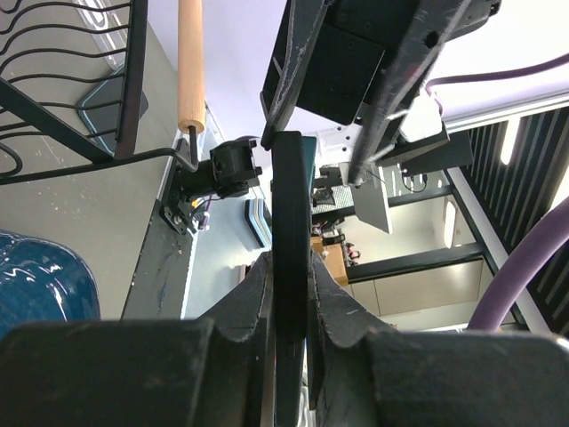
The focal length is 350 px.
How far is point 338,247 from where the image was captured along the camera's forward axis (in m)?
4.571

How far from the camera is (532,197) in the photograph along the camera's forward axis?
3.205 m

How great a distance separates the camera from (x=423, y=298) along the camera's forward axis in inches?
178.99

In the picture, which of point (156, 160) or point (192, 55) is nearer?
point (192, 55)

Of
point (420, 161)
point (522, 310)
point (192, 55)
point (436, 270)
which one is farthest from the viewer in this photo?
point (436, 270)

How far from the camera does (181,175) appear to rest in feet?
1.964

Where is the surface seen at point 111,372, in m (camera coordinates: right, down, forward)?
(-0.016, 0.014, 0.032)

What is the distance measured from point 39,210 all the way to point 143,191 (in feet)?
0.613

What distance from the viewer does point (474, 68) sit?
79.3 cm

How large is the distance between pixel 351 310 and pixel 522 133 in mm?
3879

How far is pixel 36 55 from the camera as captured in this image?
1.191 ft

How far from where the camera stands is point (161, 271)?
50.6cm

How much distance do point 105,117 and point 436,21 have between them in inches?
16.41

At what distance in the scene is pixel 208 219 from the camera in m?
0.700

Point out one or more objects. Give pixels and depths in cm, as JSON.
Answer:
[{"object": "phone case", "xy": [291, 191], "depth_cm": 11.0}]

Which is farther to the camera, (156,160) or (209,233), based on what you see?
(209,233)

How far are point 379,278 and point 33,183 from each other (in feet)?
14.751

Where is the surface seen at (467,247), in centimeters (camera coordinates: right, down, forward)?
(223.8, 42.3, 433.6)
